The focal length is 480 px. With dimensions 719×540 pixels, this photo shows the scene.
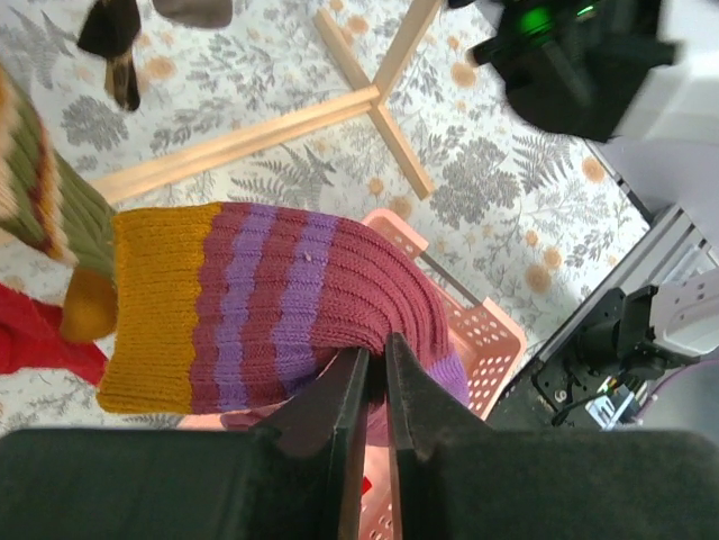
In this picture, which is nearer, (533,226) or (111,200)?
(111,200)

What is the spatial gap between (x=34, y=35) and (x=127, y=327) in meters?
0.537

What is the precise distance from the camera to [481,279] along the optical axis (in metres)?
0.591

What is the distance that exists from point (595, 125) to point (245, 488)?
260mm

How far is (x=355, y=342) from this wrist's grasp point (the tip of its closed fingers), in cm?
2.2

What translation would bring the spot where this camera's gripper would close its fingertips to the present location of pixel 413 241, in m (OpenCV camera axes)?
(0.049, -0.049, 0.333)

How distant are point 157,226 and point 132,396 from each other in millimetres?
45

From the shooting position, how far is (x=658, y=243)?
2.293 ft

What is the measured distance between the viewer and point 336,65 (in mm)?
617

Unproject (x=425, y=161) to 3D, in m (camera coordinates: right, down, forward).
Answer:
(0.085, -0.139, 0.617)

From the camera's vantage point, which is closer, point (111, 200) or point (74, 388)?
point (74, 388)

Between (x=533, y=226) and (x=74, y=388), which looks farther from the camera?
(x=533, y=226)

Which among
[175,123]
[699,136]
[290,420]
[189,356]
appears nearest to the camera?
[290,420]

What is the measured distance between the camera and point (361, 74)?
0.610m

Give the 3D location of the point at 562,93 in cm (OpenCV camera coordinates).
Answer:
(9.6, -8.3, 22.3)

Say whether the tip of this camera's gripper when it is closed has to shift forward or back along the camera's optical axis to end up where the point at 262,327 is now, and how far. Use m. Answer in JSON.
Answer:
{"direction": "back", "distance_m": 0.023}

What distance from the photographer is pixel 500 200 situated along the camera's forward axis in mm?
635

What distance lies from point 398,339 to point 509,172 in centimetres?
58.1

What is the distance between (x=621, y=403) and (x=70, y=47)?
29.95 inches

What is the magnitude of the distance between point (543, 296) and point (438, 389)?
564 millimetres

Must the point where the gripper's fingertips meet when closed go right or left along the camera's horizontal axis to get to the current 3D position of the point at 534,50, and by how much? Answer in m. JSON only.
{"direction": "right", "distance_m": 0.072}

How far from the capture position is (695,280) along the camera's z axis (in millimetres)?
424

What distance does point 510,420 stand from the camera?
21.33 inches

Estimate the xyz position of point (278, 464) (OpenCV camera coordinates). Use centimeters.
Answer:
(-0.7, 1.7, 4.3)

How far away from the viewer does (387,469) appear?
0.470 metres

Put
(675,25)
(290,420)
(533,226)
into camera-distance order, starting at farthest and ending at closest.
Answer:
(533,226), (675,25), (290,420)

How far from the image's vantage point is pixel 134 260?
0.434ft
